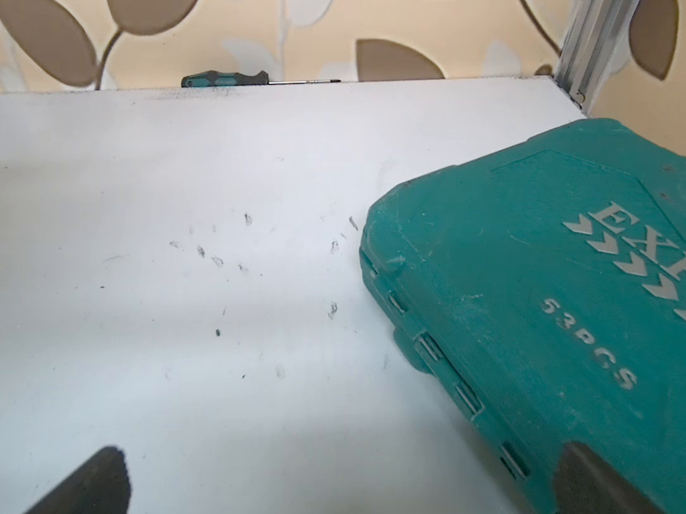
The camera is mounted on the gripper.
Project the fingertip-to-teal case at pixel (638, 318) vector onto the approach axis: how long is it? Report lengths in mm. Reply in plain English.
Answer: Roughly 75 mm.
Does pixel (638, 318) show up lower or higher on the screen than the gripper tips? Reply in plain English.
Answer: In the picture, pixel (638, 318) appears higher than the gripper tips.
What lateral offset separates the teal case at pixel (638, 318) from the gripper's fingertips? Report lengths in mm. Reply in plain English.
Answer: It comes to 120 mm to the right.
